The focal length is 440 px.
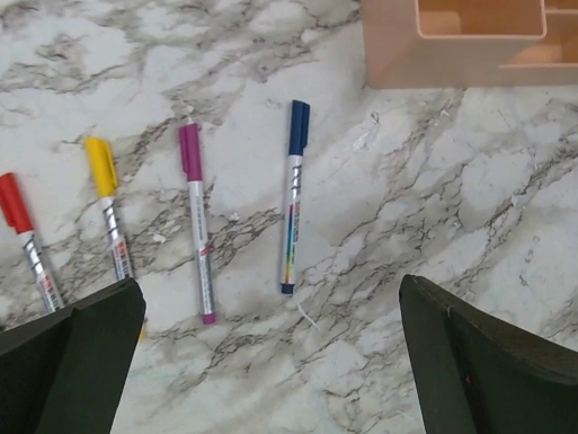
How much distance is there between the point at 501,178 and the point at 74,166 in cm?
32.4

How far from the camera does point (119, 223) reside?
307 mm

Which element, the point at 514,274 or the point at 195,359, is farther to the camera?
the point at 514,274

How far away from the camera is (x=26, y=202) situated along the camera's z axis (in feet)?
0.98

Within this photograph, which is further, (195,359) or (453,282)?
(453,282)

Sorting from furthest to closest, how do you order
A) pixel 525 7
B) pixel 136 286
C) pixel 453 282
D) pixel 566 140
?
pixel 566 140, pixel 453 282, pixel 525 7, pixel 136 286

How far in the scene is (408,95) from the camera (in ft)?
1.14

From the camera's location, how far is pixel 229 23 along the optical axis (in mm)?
329

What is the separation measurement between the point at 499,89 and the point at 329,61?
143 mm

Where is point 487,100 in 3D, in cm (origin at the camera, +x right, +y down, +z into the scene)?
(16.0, -9.4, 35.7)

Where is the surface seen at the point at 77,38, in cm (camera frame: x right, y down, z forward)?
(-14.9, -12.5, 31.2)

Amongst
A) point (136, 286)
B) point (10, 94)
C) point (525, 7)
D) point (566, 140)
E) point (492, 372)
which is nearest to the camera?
point (492, 372)

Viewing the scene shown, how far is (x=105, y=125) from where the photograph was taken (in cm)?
31.1

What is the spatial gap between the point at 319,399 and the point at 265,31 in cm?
27.6

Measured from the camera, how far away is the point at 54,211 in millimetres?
302

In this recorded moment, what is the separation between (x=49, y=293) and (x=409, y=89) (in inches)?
11.86

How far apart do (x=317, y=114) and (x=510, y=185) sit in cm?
16.8

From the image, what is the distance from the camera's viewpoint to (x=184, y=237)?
1.031ft

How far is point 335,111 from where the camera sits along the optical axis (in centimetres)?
33.7

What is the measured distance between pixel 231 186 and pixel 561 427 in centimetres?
27.7

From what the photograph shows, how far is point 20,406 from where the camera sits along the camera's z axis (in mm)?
80

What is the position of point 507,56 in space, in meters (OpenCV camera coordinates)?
(0.146, -0.107, 0.295)

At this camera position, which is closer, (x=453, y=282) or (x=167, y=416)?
(x=167, y=416)
